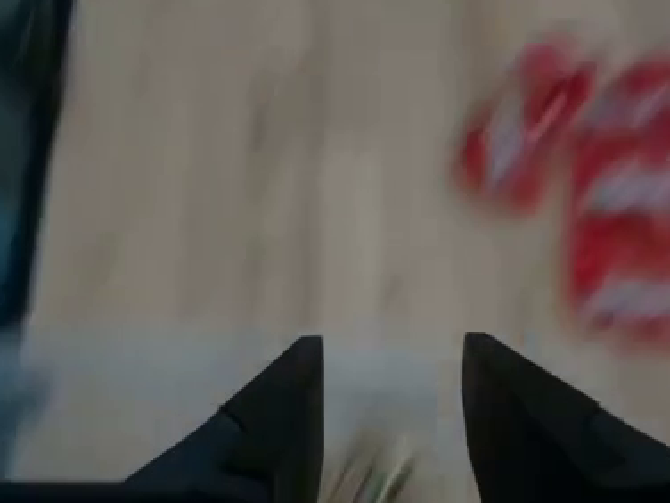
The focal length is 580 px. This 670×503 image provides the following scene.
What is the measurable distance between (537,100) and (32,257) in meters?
0.379

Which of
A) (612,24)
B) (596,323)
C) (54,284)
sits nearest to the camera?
(596,323)

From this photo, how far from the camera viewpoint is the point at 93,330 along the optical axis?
389 mm

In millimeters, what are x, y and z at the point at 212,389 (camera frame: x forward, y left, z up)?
(372, 79, -89)

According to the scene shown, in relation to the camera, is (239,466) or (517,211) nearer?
(239,466)

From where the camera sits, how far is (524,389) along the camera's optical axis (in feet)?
0.262

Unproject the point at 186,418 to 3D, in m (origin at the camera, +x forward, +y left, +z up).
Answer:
(0.368, 0.095, -0.106)

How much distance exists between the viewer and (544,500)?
0.234 feet

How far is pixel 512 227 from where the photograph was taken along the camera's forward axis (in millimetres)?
393

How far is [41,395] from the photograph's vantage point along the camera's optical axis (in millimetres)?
378

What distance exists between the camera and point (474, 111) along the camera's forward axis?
422 mm

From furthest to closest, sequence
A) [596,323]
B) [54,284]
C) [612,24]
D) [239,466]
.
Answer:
[612,24] → [54,284] → [596,323] → [239,466]

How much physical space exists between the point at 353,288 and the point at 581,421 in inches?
12.53

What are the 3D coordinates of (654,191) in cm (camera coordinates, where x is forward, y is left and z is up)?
(36.8, -20.2, 3.8)

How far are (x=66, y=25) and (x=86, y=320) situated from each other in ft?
0.815

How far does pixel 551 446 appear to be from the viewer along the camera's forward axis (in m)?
0.068

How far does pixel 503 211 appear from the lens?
1.304 ft

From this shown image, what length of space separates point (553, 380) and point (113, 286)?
366 mm

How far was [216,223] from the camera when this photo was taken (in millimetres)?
408

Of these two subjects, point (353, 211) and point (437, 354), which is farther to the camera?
point (353, 211)

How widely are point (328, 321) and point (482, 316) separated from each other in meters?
0.099

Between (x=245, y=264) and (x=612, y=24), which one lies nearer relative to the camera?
(x=245, y=264)
